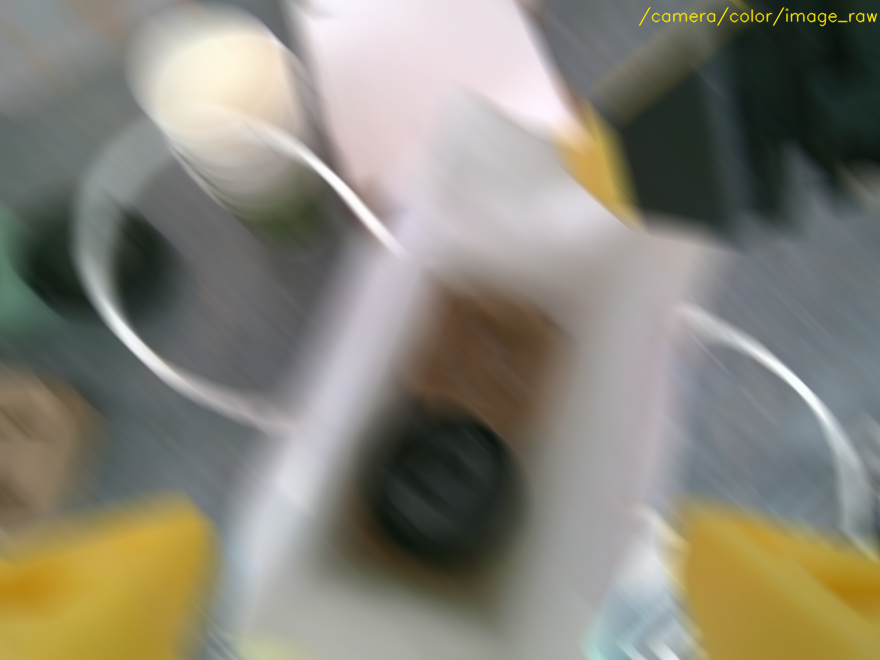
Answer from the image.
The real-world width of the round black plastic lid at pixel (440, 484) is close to 8.5 cm.
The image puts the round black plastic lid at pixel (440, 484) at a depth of 30.6 cm.
